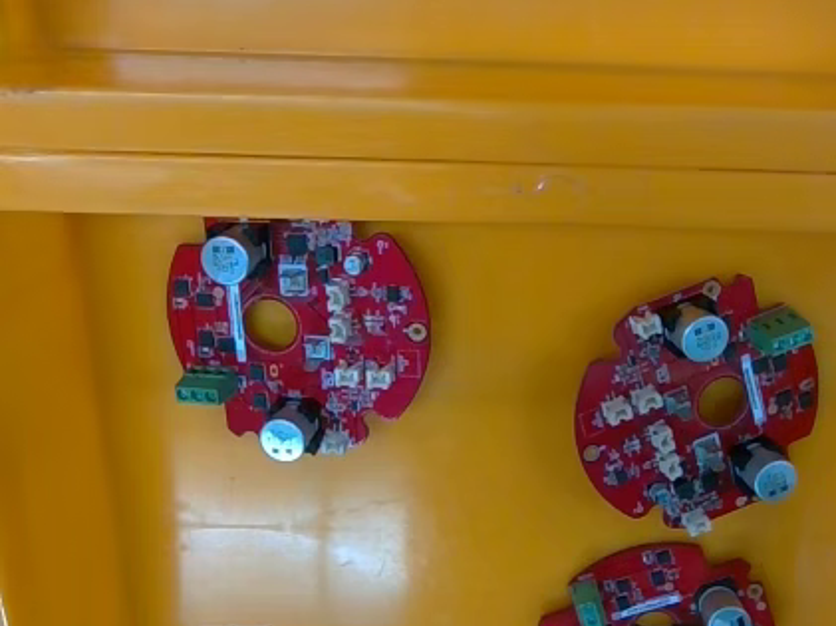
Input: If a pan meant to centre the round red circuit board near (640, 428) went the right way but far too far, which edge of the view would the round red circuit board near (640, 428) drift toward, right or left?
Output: left
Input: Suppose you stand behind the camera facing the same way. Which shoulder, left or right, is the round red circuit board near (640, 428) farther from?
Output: left
